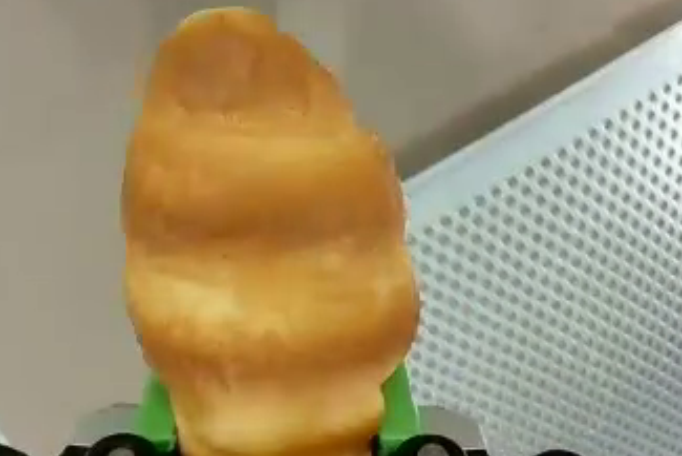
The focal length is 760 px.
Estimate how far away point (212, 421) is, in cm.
10.3
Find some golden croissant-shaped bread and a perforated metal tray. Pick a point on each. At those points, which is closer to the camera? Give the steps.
Golden croissant-shaped bread: at (269, 267), depth ≈ 10.3 cm
Perforated metal tray: at (624, 316), depth ≈ 32.4 cm
Comparison: 10.3 < 32.4
Closer to the camera: golden croissant-shaped bread
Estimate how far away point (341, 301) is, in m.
0.104
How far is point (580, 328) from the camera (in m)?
0.322
